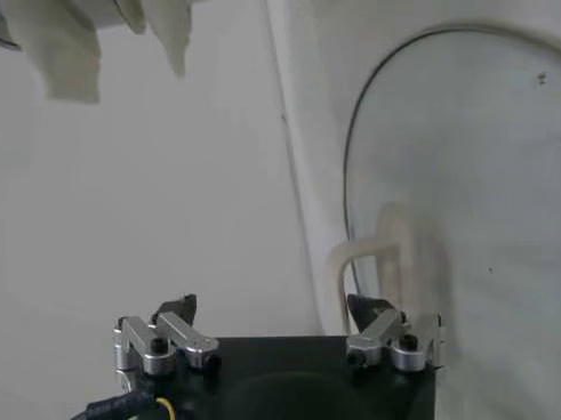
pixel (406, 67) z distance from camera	9 inches
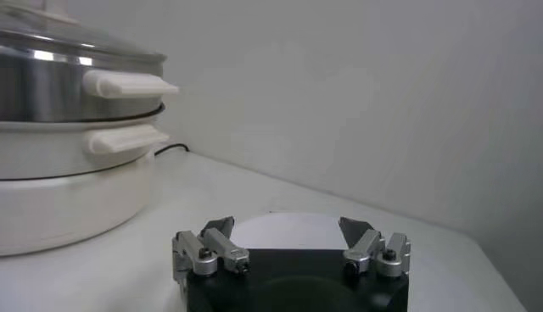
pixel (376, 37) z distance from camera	19 inches
